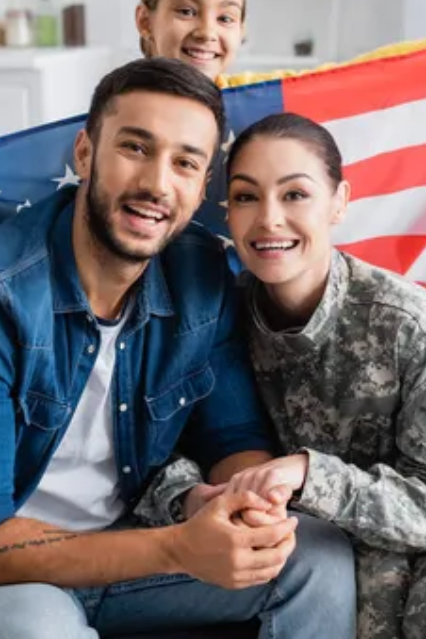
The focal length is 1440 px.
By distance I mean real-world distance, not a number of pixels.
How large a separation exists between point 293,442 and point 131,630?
371mm

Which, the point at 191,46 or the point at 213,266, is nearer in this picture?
the point at 213,266

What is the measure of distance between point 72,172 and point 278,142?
1.40ft

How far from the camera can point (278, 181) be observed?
2053mm

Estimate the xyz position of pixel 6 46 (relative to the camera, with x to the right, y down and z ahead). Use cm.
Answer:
(-76, -101, 539)

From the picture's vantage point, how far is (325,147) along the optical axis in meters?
2.09

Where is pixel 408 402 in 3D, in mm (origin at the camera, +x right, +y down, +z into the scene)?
(275, 117, 2034)

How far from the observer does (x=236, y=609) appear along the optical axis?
2.02 metres

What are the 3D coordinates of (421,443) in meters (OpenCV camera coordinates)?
(0.29, 0.17, 2.01)

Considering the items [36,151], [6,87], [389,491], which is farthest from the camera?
[6,87]

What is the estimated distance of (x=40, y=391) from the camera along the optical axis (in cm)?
198

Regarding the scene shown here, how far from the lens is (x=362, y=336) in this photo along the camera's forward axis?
207cm

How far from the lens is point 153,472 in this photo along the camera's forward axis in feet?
7.00

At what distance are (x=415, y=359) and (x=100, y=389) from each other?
0.45 metres

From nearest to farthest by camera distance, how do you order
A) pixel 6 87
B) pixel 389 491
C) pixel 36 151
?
1. pixel 389 491
2. pixel 36 151
3. pixel 6 87

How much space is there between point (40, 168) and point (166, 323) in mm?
397

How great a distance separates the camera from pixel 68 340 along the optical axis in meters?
2.01

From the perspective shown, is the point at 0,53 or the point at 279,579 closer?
the point at 279,579

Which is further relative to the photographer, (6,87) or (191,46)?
(6,87)

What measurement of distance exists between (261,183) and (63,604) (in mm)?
650

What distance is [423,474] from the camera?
6.57 feet

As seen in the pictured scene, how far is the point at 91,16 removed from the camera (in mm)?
5523

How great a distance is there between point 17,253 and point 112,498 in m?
0.40
